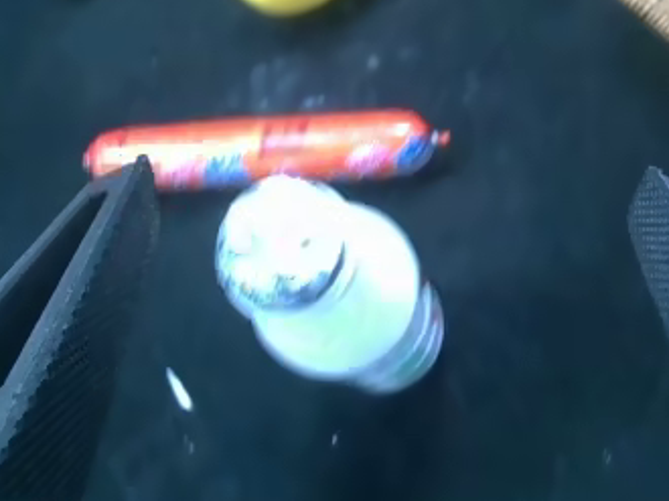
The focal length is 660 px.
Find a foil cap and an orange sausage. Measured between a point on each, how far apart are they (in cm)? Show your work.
Foil cap: at (278, 254), depth ~ 14.9 cm
Orange sausage: at (351, 145), depth ~ 28.7 cm
Offset across the image ~ 4.4 cm
Depth offset = 28.7 - 14.9 = 13.8 cm
Distance = sqrt(offset across the image**2 + depth offset**2) = sqrt(4.4**2 + 13.8**2) = 14.5 cm
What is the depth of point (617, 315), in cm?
26.4
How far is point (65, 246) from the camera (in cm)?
10.0
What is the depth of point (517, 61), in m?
0.309
